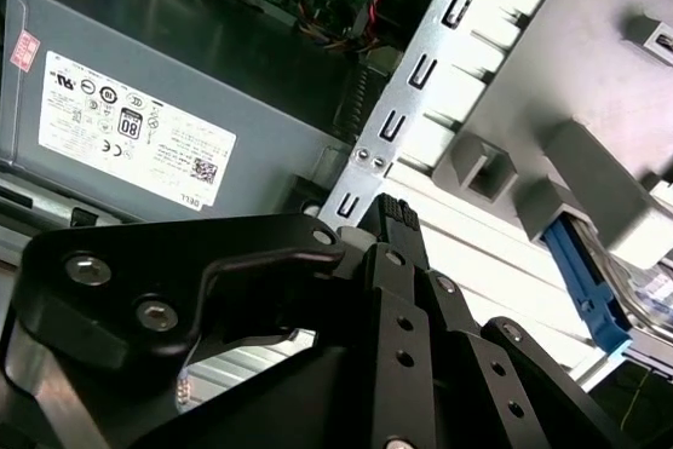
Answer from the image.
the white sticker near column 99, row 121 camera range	20 centimetres
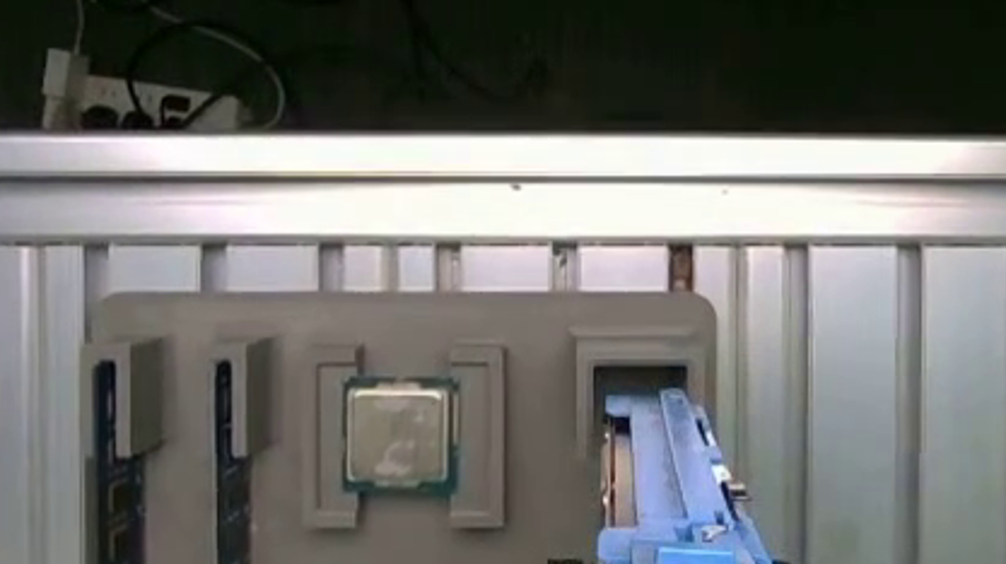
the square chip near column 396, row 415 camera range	31 centimetres
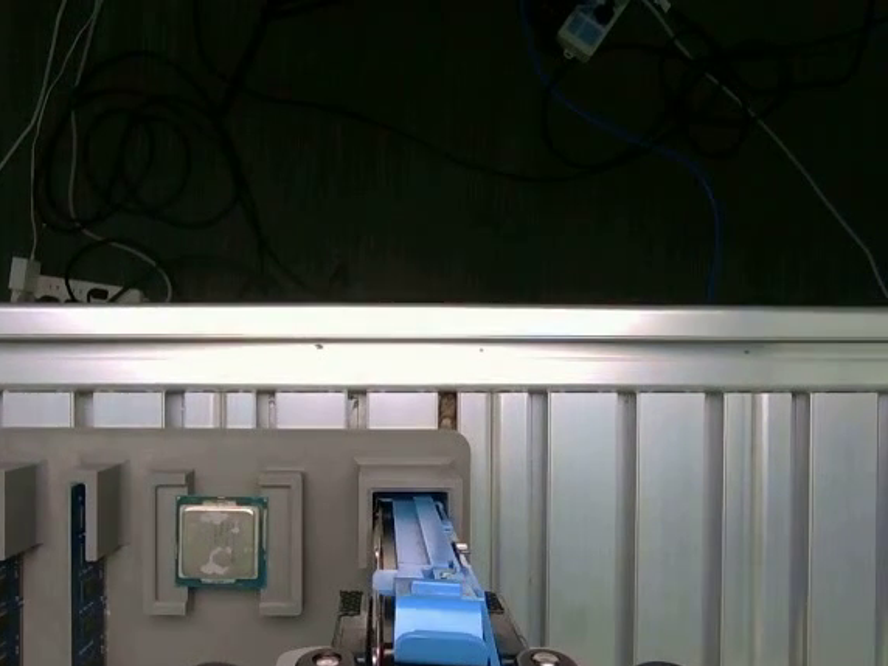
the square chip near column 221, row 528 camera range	25 centimetres
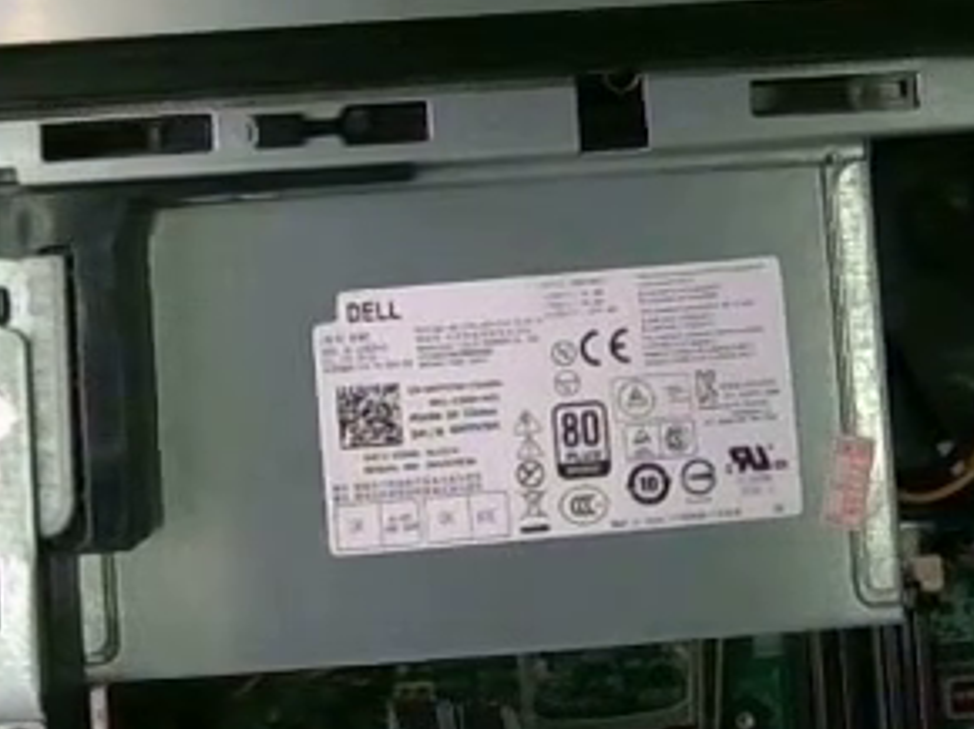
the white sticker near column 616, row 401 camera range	22 centimetres
